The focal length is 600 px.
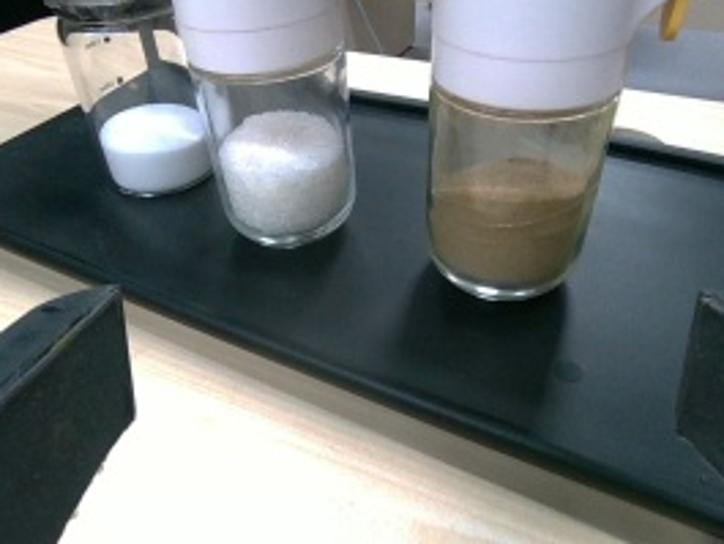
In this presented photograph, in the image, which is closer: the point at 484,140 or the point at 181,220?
the point at 484,140

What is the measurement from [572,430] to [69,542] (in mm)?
155

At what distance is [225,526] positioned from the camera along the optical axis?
176 mm

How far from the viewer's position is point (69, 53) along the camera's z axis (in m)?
0.255

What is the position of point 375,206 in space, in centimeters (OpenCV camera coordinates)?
(0.6, -3.1, 28.3)

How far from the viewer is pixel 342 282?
0.243 m

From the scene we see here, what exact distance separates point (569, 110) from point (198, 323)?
149mm

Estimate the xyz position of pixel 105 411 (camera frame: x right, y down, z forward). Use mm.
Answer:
(-33, 18, 76)

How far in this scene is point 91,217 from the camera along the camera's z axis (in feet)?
0.936

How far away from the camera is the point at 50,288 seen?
261 millimetres

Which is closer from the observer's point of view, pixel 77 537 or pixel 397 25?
pixel 77 537

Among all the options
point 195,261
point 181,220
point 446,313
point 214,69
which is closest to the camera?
point 214,69

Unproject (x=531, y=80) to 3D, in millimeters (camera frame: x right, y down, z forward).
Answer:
(47, -53, 165)

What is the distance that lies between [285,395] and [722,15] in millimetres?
1512

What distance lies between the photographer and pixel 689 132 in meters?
0.354

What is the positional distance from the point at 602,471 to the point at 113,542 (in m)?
0.143

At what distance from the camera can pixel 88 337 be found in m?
0.069

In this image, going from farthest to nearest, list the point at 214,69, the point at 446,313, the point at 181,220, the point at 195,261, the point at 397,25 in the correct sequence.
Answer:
the point at 397,25 → the point at 181,220 → the point at 195,261 → the point at 446,313 → the point at 214,69

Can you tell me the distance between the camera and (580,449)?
180 millimetres

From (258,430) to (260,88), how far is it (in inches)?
4.63

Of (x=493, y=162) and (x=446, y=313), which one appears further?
(x=446, y=313)

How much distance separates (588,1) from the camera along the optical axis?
152 mm

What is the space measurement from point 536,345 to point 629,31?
106 mm
